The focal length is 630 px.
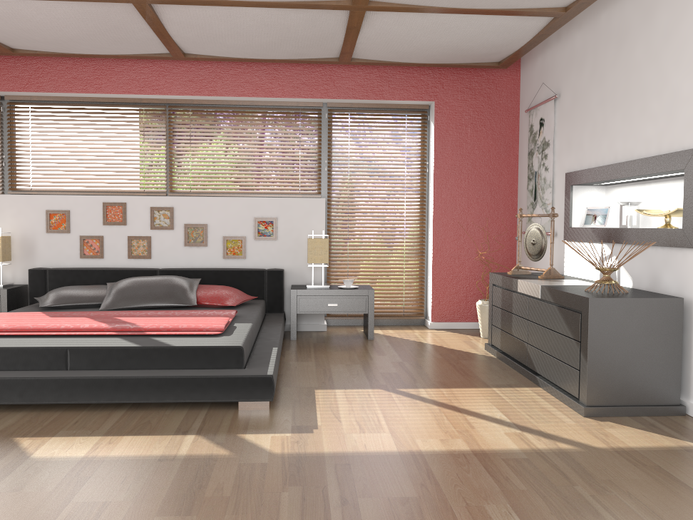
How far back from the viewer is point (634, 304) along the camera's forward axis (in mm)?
3222

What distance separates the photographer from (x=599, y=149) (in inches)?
169

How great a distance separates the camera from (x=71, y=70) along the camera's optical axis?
5.55 m

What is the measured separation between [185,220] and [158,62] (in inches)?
56.1

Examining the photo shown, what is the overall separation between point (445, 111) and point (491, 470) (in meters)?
3.97

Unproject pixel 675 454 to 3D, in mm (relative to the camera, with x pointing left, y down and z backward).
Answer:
(-1406, 829, -2708)

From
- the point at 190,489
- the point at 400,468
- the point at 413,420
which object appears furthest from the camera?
the point at 413,420

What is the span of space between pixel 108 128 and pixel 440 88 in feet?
10.1

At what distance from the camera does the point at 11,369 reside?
10.9ft

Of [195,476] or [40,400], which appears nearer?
[195,476]

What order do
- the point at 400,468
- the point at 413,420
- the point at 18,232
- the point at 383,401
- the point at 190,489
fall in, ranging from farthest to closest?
the point at 18,232
the point at 383,401
the point at 413,420
the point at 400,468
the point at 190,489

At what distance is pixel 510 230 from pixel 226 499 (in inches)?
170

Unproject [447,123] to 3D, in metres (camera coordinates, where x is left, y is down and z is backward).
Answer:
(-0.93, -1.25, -5.81)

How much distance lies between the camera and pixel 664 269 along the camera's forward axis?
352cm

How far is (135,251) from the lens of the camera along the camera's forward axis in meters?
5.58

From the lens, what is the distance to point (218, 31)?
4507 millimetres

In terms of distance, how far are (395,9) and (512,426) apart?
269 cm

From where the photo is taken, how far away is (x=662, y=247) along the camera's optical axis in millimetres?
3537

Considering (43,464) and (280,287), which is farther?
(280,287)

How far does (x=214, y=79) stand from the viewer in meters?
5.64

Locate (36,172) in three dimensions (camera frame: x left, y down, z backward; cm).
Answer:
(285, -81, -581)

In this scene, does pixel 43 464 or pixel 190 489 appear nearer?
pixel 190 489

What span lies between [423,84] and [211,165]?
2.09 m
